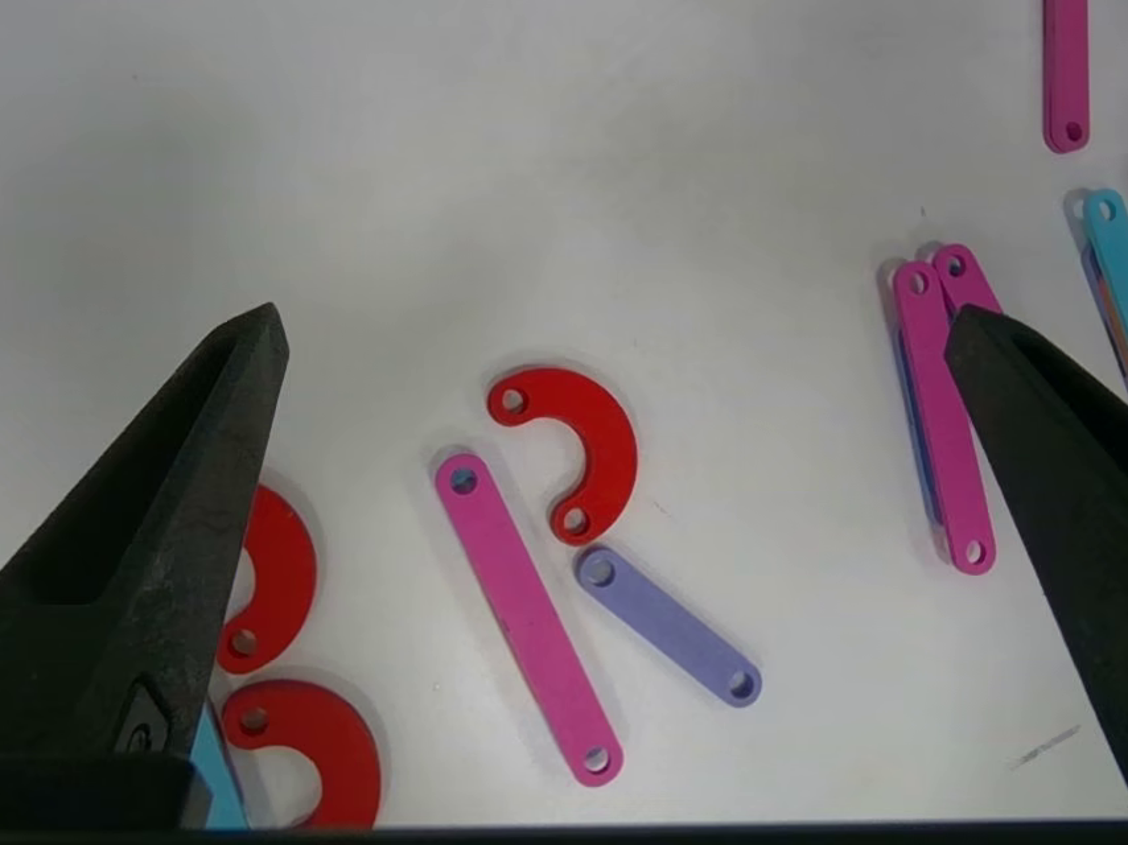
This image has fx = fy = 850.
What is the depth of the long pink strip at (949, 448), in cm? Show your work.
Actual size ≈ 13.1 cm
Opposite edges: (912, 261), (975, 573)
Size in the image = √((975 − 912)² + (573 − 261)²) = 318 px
Depth = focal length × actual size / size in the image = 850 × 13.1 / 318 = 35.0 cm
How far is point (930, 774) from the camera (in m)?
0.35
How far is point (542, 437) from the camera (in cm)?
32.3
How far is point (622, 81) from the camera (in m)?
0.34
